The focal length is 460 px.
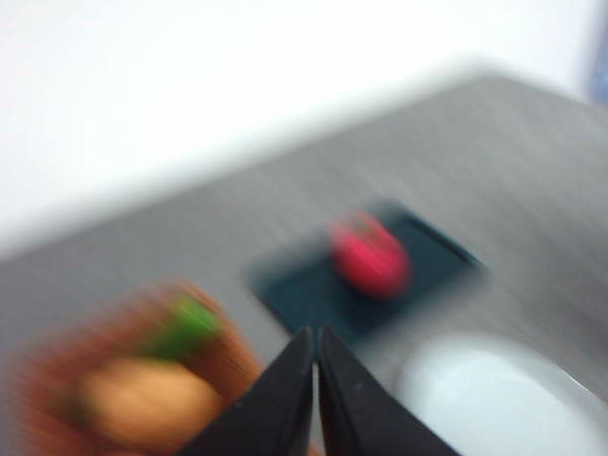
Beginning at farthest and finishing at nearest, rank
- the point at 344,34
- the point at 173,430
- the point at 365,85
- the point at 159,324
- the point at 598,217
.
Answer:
the point at 365,85 → the point at 344,34 → the point at 598,217 → the point at 159,324 → the point at 173,430

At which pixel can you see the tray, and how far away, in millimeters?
(299, 294), 553 millimeters

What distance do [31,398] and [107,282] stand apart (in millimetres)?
181

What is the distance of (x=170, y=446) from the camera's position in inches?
16.25

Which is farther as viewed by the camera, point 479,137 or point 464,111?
point 464,111

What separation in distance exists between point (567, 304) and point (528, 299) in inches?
1.72

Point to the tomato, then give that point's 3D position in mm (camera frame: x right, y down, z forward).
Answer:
(369,257), at (78, 36, 543)

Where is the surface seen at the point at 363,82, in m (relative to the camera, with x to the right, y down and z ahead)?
(0.118, -0.290, 0.909)

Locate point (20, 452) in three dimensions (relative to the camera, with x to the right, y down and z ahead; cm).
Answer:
(-25.5, 20.2, 41.6)

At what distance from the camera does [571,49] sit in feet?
3.639

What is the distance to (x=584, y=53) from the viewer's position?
113.1cm

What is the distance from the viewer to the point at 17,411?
1.278ft

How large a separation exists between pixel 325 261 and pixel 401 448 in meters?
0.529

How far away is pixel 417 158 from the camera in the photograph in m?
0.794

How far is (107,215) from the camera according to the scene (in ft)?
2.238

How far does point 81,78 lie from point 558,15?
1.007 meters

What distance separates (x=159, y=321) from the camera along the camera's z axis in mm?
445

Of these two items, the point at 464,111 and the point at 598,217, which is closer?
the point at 598,217

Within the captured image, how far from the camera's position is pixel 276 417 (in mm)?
79
